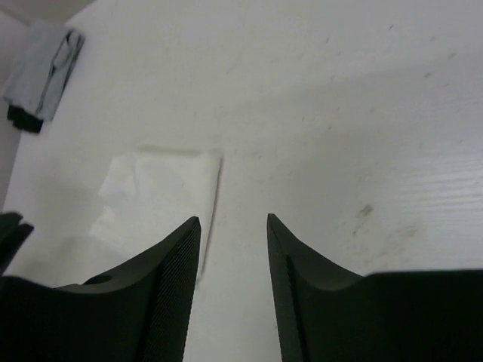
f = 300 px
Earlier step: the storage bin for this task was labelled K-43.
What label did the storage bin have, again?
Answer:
The storage bin was labelled K-43.
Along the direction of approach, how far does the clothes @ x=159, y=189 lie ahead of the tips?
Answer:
5.5 inches.
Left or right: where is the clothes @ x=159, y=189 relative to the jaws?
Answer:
Left.
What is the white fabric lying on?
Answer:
A pale, flat surface
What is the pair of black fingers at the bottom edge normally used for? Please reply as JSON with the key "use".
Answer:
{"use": "gripping and picking up objects"}
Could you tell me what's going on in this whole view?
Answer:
A black gripper points over a pale, smooth surface where a piece of white fabric is lying. A grey, folded-looking bundle sits in the upper left corner, and much of the right side is empty. The picture is somewhat blurry.
